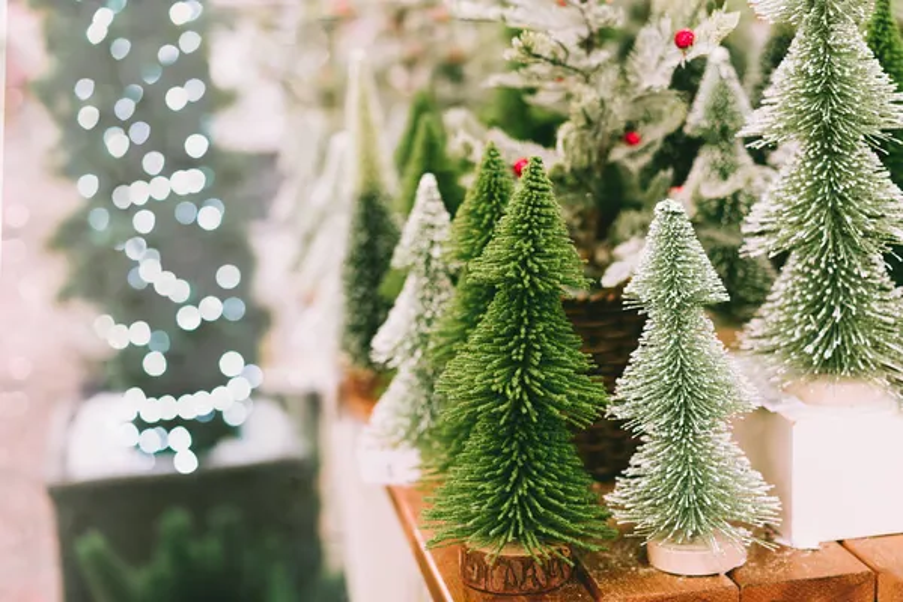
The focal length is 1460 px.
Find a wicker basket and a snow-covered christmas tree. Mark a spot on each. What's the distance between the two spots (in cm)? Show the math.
Wicker basket: at (610, 363), depth: about 94.4 cm
Snow-covered christmas tree: at (685, 405), depth: about 80.8 cm
Offset across the image: about 3.2 cm
Depth offset = 94.4 - 80.8 = 13.6 cm
Total distance = sqrt(offset across the image^2 + depth offset^2) = sqrt(3.2^2 + 13.6^2) = 14.0 cm
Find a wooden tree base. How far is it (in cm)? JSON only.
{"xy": [513, 571], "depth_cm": 83.1}
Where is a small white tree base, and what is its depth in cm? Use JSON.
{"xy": [837, 393], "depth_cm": 85.6}
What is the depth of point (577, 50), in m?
0.936
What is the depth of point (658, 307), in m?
0.806
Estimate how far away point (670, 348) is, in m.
0.807
